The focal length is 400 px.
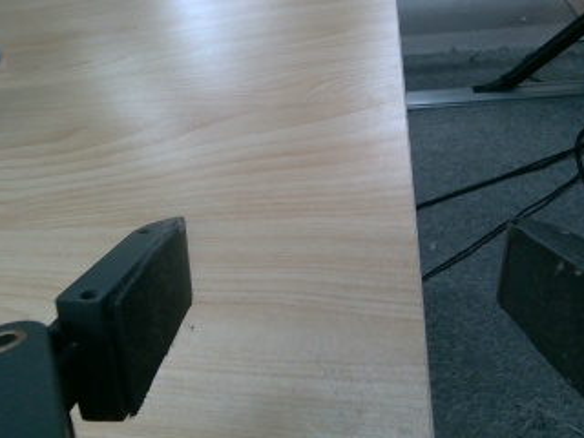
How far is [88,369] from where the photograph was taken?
0.068 metres

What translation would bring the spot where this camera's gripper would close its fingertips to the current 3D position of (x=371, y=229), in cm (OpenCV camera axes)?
(1.7, -0.2, 4.8)

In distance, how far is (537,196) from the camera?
976 millimetres

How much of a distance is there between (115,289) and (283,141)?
150mm

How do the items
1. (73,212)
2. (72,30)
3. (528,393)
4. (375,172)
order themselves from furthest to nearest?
(528,393), (72,30), (73,212), (375,172)

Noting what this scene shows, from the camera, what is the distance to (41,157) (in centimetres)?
24.3

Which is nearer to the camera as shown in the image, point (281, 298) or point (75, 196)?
point (281, 298)

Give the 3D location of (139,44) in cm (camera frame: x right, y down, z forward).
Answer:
(-12.6, -14.5, 33.5)

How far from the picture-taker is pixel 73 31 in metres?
0.387

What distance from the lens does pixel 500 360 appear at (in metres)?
0.759

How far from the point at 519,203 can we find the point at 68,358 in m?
1.098

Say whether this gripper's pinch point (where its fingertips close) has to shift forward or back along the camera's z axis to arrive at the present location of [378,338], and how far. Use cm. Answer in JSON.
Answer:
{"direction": "forward", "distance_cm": 1.8}

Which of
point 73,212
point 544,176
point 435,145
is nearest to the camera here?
point 73,212

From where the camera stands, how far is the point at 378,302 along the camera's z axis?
0.138 metres

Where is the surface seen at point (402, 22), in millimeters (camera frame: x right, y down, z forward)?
(498, -882, 1750)

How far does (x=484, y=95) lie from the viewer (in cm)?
128.4

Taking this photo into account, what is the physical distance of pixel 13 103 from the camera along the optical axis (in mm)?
302

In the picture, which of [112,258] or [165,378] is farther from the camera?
[165,378]

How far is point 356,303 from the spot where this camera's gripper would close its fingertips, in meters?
0.037

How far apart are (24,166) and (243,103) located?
13.4 cm

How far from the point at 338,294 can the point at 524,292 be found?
7.0 centimetres

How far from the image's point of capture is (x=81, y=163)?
9.06 inches

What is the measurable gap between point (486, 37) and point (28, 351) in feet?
6.018

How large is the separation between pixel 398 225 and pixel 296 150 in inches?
2.74

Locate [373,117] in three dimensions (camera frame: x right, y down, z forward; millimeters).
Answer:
(43, -53, 206)

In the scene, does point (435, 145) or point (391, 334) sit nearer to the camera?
point (391, 334)

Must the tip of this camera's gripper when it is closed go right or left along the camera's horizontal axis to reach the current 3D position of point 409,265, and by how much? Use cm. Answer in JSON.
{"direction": "right", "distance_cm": 2.9}
